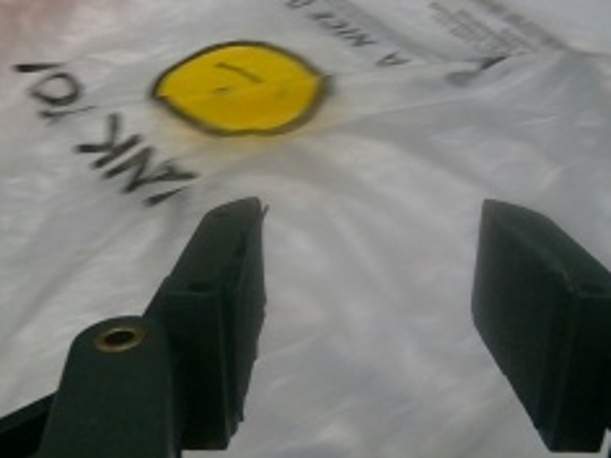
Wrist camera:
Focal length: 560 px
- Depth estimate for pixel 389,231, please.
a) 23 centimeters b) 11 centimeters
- a
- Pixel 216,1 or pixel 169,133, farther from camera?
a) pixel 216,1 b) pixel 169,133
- a
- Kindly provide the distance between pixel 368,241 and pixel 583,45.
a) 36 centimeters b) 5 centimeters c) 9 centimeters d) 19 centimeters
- d
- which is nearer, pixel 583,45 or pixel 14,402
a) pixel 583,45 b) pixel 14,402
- b
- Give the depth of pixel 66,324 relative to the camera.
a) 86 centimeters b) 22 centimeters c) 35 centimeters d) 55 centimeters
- b
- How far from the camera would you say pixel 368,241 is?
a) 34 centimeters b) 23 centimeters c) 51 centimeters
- b
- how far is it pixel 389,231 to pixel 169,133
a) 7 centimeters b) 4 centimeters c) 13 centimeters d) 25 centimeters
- c
